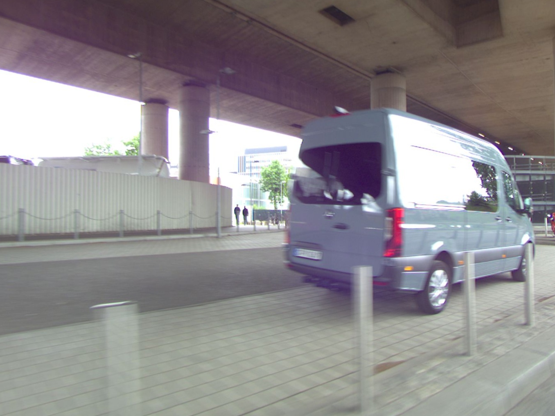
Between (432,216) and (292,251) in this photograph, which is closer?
(432,216)

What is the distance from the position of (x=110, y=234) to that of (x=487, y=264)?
13.9 metres

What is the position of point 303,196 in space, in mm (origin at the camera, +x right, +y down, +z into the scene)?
(387, -170, 6030)

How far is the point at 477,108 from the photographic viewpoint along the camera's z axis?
3082 centimetres

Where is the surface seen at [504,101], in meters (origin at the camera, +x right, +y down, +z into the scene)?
(16.44, -7.39, 28.73)

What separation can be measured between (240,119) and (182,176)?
11.3 m

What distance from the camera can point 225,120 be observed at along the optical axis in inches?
1368

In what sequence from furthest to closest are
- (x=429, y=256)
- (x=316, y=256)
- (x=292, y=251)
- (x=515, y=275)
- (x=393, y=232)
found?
(x=515, y=275) > (x=292, y=251) > (x=316, y=256) > (x=429, y=256) > (x=393, y=232)

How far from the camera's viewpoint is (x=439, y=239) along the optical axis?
5281mm

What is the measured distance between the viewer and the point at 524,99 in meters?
28.1

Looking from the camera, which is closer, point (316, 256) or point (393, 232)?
point (393, 232)

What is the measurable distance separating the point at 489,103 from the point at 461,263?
28043 mm

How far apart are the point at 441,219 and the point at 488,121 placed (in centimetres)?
3445

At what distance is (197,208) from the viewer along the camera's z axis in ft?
74.5

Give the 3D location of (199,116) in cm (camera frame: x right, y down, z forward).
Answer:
(-480, -541, 2499)

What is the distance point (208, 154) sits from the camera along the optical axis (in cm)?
2556

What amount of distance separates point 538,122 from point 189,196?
31.1 meters

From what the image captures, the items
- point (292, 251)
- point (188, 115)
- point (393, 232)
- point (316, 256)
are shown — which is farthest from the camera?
point (188, 115)

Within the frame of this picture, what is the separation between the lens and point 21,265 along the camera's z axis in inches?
334

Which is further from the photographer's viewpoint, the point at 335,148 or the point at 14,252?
the point at 14,252

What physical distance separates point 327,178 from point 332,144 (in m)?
0.49

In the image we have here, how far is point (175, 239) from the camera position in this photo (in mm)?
14615

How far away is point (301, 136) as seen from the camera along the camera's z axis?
5994mm
